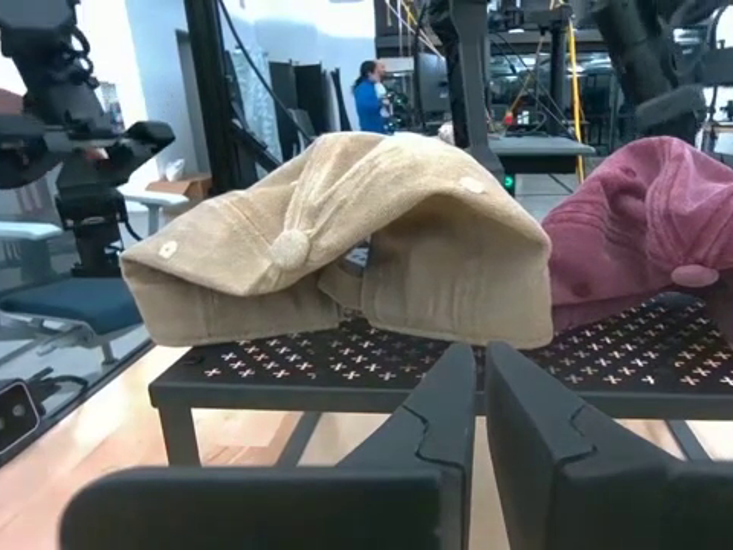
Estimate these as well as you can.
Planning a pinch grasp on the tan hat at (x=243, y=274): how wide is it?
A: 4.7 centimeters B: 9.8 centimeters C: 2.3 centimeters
B
